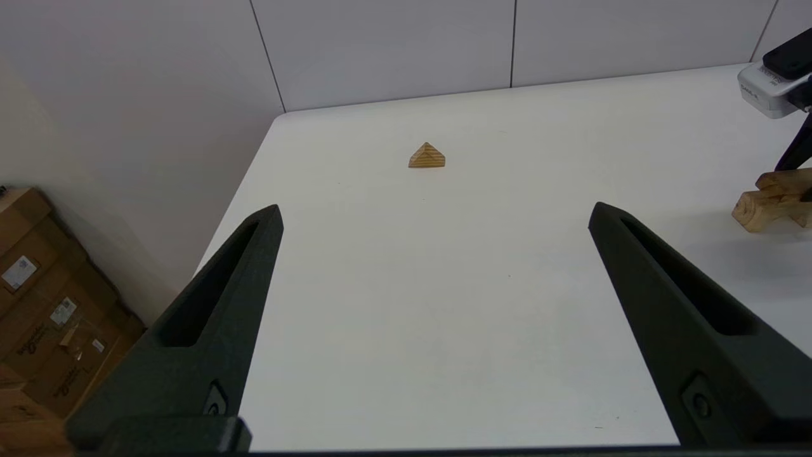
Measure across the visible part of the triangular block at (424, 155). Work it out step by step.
True size ~ 4.1 cm
Endpoints: (412, 155), (443, 155)
Apparent size = 443 - 412 = 31 px
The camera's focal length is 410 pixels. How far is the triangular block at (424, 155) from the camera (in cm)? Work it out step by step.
Depth = focal length * true size / apparent size = 410 * 4.1 / 31 = 54.2 cm
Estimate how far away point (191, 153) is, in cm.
78.4
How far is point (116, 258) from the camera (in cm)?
103.9
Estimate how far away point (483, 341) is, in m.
0.337
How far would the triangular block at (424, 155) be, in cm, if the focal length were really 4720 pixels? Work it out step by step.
Depth = focal length * true size / apparent size = 4720 * 4.1 / 31 = 624.3 cm
